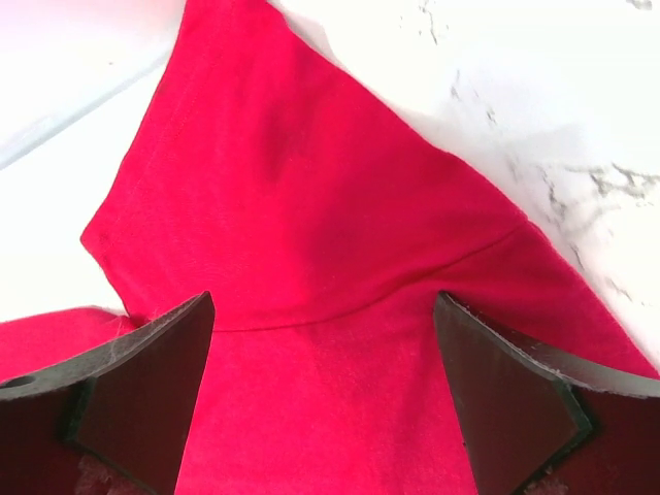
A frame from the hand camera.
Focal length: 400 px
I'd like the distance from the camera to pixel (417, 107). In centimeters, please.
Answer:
Around 15 cm.
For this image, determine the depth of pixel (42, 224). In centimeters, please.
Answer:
Around 26 cm.
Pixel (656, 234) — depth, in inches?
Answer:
I'd say 5 in.
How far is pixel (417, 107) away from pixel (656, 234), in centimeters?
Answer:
Around 9 cm.
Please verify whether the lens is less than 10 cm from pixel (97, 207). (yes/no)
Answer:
no
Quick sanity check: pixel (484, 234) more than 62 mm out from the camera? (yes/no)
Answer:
yes
